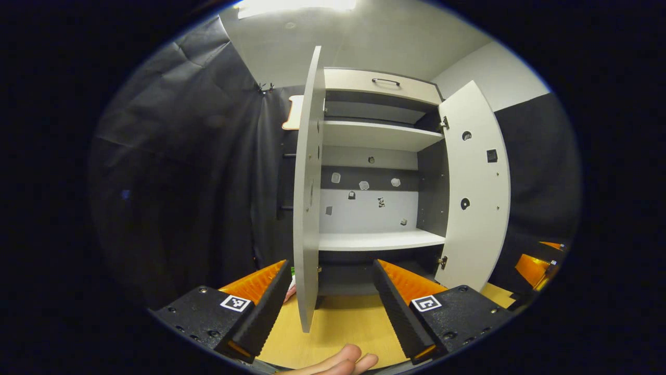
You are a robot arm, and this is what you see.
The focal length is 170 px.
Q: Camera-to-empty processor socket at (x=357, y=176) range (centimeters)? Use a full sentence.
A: I can't find the empty processor socket in this picture.
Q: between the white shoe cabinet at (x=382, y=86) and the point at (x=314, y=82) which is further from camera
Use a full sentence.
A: Measured from the camera, the farther of the white shoe cabinet at (x=382, y=86) and the point at (x=314, y=82) is the white shoe cabinet at (x=382, y=86).
